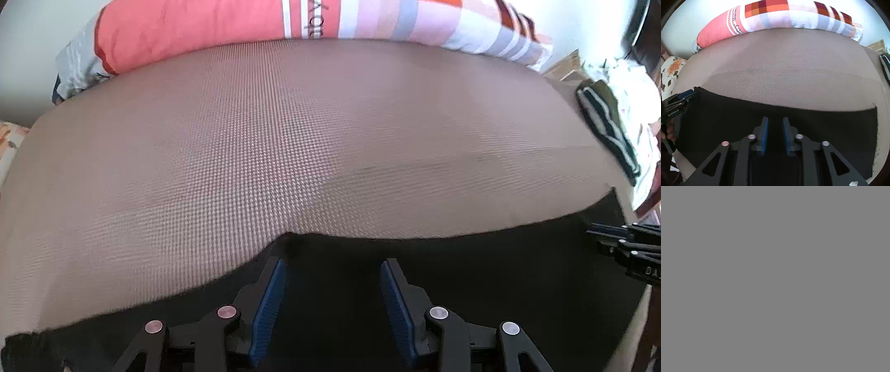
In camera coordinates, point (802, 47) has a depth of 0.219 metres.
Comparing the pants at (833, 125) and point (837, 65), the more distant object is point (837, 65).
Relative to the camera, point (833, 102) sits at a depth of 0.145 metres.
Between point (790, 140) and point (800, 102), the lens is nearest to point (790, 140).
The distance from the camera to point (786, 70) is 0.190 metres.
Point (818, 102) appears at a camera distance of 0.151 metres.
